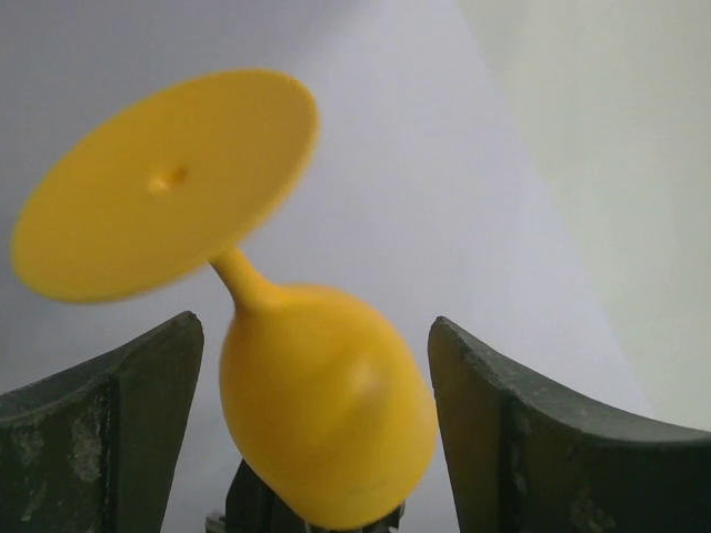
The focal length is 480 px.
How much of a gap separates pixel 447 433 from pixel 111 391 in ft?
0.271

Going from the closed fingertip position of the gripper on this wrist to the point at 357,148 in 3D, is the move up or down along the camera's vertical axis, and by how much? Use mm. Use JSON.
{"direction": "up", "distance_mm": 173}

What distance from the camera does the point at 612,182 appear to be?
0.773m

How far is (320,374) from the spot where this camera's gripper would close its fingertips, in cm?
1.6

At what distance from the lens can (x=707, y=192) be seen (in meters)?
0.803

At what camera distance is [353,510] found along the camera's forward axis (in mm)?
173

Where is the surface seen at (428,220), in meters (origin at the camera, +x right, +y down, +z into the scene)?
(0.096, -0.061, 0.645)

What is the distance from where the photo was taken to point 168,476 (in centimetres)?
12.1

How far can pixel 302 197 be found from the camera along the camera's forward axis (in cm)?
62.2

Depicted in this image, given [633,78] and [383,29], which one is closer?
[383,29]

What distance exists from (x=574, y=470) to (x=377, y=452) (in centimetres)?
11.1

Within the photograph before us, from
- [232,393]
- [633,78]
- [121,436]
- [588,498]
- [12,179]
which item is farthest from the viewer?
[633,78]

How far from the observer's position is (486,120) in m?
0.651

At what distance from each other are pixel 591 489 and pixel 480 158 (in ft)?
2.079

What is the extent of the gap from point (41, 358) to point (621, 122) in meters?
0.907

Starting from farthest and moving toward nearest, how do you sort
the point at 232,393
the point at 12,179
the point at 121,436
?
the point at 12,179 > the point at 232,393 > the point at 121,436

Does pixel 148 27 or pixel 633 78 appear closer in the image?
pixel 148 27

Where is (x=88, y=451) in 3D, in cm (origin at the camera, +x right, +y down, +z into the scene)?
(-4.6, 3.2, 8.0)

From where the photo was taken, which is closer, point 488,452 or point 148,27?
point 488,452

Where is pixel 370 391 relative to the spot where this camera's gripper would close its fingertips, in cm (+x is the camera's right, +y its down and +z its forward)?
(1.8, 2.3, 1.0)

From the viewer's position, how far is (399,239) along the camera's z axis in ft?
2.102

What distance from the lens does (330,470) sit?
160 millimetres

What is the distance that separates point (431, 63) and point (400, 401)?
0.572 m

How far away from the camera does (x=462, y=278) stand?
2.146 ft

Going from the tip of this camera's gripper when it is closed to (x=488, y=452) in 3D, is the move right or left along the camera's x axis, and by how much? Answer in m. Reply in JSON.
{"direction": "right", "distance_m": 0.039}

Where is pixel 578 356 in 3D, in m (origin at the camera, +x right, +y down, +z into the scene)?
(0.311, 0.127, 0.682)

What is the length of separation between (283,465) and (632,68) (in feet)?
2.781
